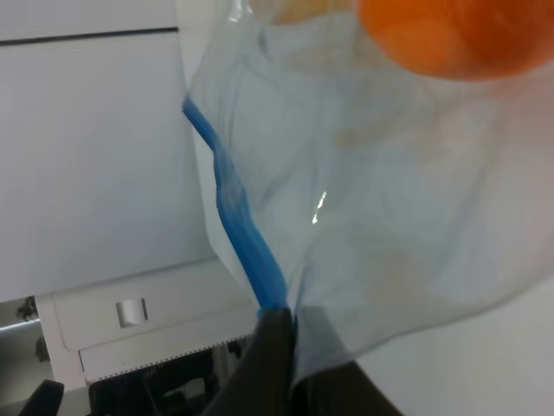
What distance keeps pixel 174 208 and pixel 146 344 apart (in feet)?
1.38

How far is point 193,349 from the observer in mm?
1156

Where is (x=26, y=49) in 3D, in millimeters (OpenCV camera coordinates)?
(-314, -204, 666)

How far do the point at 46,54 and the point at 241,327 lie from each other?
71.9cm

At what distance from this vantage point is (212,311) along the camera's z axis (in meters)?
1.13

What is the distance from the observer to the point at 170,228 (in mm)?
835

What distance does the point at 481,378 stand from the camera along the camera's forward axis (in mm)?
229

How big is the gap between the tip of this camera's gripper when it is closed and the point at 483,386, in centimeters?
14.6

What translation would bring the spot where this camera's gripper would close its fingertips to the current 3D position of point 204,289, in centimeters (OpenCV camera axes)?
(-15.1, 13.1, 96.9)

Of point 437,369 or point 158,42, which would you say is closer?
point 437,369

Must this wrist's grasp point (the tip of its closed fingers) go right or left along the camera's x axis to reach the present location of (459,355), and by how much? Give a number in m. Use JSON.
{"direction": "right", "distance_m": 0.079}

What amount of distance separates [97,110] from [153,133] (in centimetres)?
8.1

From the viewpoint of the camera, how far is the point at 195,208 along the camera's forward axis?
831mm

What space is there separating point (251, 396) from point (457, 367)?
7.39 inches

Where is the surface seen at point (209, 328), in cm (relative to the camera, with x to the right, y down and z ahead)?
(-14.3, 25.6, 114.9)

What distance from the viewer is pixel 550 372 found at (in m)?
0.20

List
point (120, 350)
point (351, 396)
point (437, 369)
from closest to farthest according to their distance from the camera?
point (351, 396), point (437, 369), point (120, 350)

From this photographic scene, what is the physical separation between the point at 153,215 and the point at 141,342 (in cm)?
40.2

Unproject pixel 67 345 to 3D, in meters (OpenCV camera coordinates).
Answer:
(-0.408, 0.263, 1.034)

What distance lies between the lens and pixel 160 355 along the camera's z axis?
113.3 centimetres

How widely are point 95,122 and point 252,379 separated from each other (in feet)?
2.30

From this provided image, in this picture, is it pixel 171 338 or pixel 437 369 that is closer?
pixel 437 369

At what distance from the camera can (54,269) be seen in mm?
801

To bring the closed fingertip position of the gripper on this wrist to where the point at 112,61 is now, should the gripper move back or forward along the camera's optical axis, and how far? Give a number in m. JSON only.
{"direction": "forward", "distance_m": 0.584}

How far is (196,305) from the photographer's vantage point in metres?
1.10

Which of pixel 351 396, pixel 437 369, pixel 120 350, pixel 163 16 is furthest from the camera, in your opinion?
pixel 120 350

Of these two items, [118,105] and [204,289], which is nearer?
[118,105]
